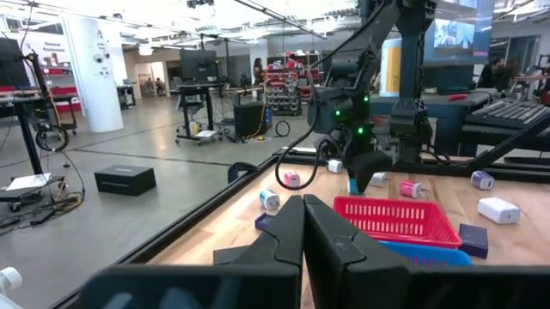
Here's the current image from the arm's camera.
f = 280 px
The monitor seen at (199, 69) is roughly 46.4 cm across.
